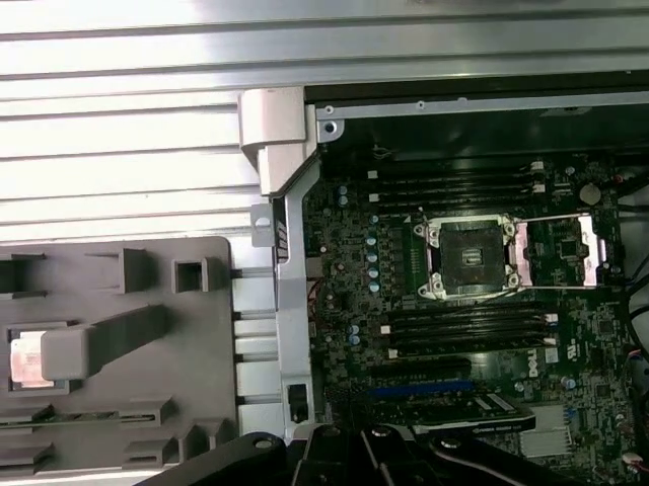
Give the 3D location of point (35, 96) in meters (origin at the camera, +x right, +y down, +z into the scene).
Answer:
(-0.275, -0.145, 0.382)

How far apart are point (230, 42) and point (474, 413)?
0.392 meters

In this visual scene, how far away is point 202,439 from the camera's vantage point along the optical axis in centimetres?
35.3

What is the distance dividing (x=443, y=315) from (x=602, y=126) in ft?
0.621

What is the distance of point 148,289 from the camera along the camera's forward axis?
0.373 metres

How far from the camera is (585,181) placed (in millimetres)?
371

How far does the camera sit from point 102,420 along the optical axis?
35.2cm

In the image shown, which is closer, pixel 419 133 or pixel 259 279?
pixel 419 133

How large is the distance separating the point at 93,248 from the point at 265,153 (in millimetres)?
244

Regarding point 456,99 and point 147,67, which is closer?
point 456,99

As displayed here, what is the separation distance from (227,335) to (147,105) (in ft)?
0.763

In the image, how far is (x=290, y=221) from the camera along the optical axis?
228mm

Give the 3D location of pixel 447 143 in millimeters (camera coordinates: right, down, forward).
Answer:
(96, -80, 307)

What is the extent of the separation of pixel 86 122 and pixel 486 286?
0.405 m

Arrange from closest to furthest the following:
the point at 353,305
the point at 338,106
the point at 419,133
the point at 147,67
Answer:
the point at 338,106
the point at 419,133
the point at 353,305
the point at 147,67

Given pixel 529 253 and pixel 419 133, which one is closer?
pixel 419 133

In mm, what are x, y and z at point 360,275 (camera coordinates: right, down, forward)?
(34, 26, 362)

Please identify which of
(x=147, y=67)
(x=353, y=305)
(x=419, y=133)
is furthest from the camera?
(x=147, y=67)

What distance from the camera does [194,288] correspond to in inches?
14.22

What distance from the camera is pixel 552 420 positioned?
0.357m

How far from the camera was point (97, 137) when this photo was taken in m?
0.381

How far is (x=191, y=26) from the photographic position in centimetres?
38.7

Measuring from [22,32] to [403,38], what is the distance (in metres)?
0.367
